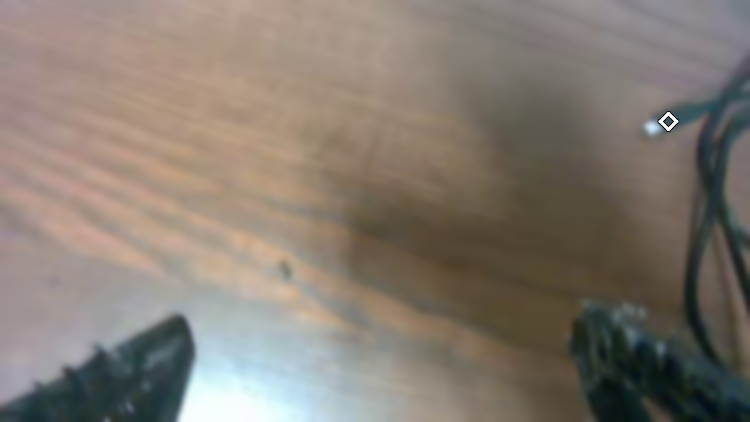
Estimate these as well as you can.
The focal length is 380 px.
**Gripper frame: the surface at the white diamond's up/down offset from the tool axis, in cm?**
Up: 2.7 cm

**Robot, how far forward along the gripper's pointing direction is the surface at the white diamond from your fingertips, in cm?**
About 15.1 cm

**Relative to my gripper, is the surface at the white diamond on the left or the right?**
Right

